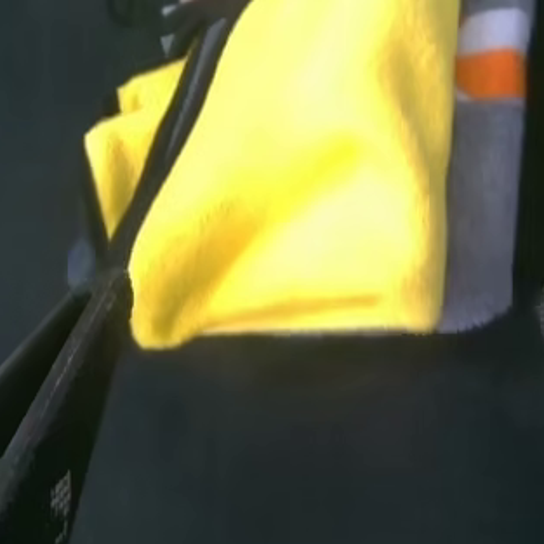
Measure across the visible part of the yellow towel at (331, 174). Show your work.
Real size ≈ 10.3 cm
Edge pixels: (169, 174), (445, 174)
Size in pixels = 445 - 169 = 276 px
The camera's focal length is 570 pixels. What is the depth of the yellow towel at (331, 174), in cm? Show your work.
Distance from the camera = focal length · real size / size in pixels = 570 · 10.3 / 276 = 21.3 cm
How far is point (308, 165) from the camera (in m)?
0.198
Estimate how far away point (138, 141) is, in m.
0.240
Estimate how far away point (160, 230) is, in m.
0.216
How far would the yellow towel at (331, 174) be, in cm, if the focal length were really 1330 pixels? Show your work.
Distance from the camera = focal length · real size / size in pixels = 1330 · 10.3 / 276 = 49.6 cm
